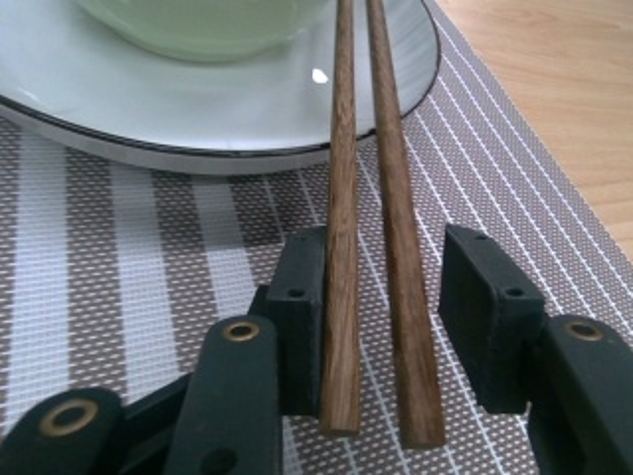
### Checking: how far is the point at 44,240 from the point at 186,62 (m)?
roughly 0.079 m

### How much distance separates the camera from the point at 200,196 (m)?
About 0.135 m.

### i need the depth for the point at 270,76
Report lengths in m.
Estimated at 0.166 m.

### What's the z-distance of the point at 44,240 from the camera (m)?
About 0.115 m from the camera.

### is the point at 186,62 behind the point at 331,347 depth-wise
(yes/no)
Yes.

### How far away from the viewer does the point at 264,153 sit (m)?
It's 0.108 m away.

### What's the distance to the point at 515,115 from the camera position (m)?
I'd estimate 0.209 m.

